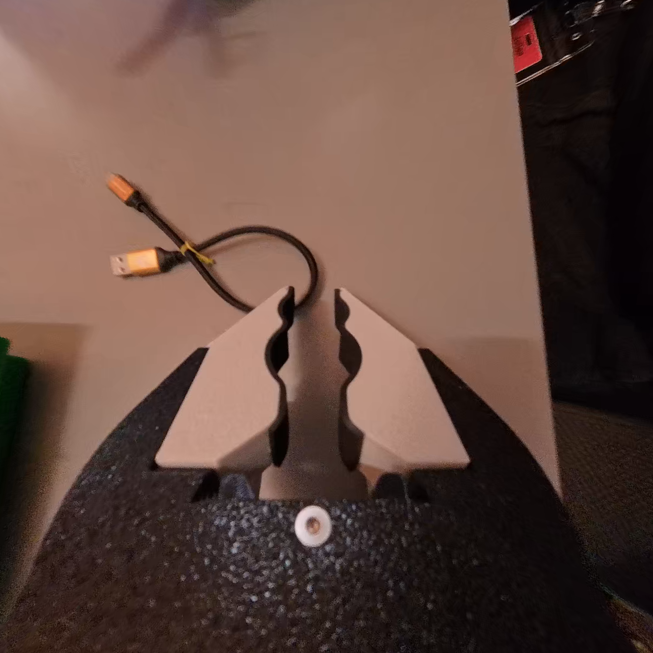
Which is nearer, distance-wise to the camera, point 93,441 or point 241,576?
point 241,576

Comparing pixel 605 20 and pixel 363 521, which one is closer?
pixel 363 521

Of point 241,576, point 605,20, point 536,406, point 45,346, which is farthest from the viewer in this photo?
point 605,20

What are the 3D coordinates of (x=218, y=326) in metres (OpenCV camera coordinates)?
(-0.062, 0.000, 0.167)

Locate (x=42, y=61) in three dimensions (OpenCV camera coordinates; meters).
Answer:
(-0.235, -0.219, 0.233)

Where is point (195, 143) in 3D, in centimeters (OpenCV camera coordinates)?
(-9.0, -12.5, 19.7)

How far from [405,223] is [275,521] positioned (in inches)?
6.24

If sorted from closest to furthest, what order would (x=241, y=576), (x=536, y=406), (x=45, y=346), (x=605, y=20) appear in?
(x=241, y=576)
(x=536, y=406)
(x=45, y=346)
(x=605, y=20)

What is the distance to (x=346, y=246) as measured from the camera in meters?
0.170

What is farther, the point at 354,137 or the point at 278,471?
the point at 354,137

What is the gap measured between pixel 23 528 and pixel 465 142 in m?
0.323

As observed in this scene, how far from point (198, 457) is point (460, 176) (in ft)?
0.618

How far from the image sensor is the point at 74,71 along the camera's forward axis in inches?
8.89

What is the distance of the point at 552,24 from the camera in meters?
0.252

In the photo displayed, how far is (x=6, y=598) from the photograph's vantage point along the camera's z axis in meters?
0.145

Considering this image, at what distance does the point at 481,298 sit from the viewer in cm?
15.6

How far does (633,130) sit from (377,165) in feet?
0.590

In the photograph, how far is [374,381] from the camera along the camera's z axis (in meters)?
0.085

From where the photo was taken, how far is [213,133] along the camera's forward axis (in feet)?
0.648

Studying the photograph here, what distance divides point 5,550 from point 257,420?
0.194m

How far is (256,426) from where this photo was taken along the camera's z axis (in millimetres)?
70

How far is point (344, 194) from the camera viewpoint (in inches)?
6.96

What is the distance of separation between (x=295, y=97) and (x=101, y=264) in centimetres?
16.8
